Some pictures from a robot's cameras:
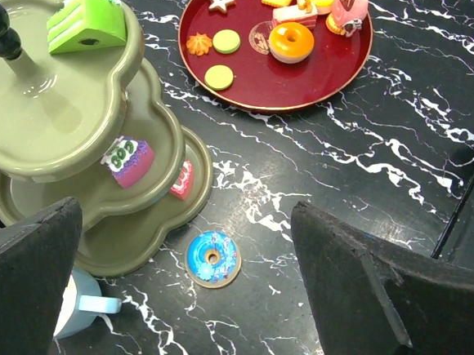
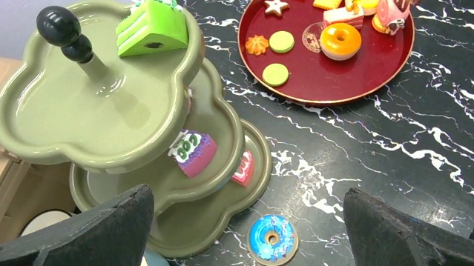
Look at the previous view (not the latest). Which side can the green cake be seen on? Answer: left
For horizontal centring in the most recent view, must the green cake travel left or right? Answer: right
